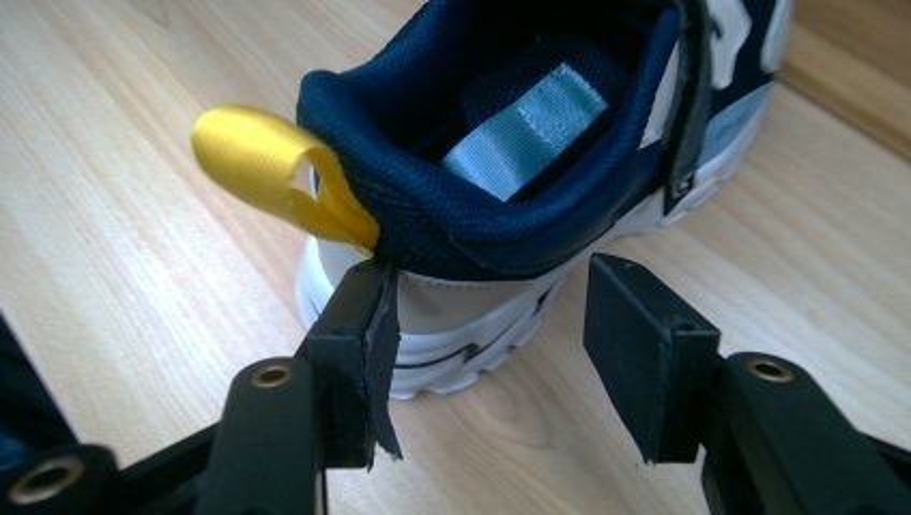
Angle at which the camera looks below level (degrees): 70
